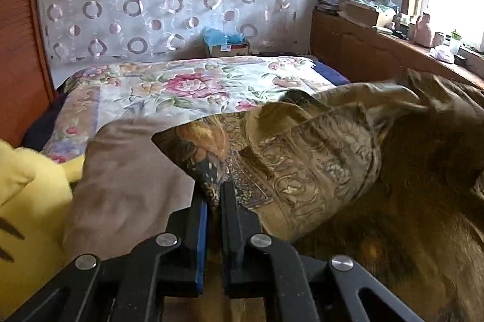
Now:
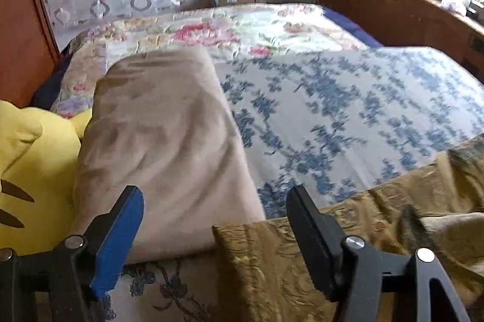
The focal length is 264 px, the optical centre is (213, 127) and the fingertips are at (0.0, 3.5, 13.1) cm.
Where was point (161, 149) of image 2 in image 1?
[141, 215]
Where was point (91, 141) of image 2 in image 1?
[80, 202]
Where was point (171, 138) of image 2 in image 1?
[150, 206]
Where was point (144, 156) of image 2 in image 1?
[126, 220]
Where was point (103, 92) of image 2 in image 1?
[92, 154]
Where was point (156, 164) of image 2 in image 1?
[136, 228]
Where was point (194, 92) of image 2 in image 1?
[173, 167]
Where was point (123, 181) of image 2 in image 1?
[107, 240]
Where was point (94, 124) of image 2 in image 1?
[83, 186]
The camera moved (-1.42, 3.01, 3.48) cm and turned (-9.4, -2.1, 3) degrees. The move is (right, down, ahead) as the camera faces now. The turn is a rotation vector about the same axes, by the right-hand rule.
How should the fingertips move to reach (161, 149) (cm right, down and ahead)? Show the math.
Match in image 1: (141, 215)
Lens distortion: too large to triangulate
Depth by eye ~ 20.9 cm
Right of the camera = (x - centre x) * depth / focal length = (161 - 213) * 20.9 / 264 = -4.1 cm
Down from the camera = (y - centre y) * depth / focal length = (149 - 127) * 20.9 / 264 = 1.7 cm
Offset = (right, down, depth) - fingertips = (-4.1, 1.7, 20.9) - (0.0, 3.5, 13.1) = (-4.1, -1.8, 7.8) cm
Would the fingertips close on that exact spot? no
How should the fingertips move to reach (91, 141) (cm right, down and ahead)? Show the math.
Match in image 1: (80, 202)
Lens distortion: too large to triangulate
Depth by eye ~ 22.2 cm
Right of the camera ~ -11.2 cm
Down from the camera ~ 1.4 cm
Offset = (right, down, depth) - fingertips = (-11.2, 1.4, 22.2) - (0.0, 3.5, 13.1) = (-11.2, -2.1, 9.1) cm
Would the fingertips close on that exact spot? no
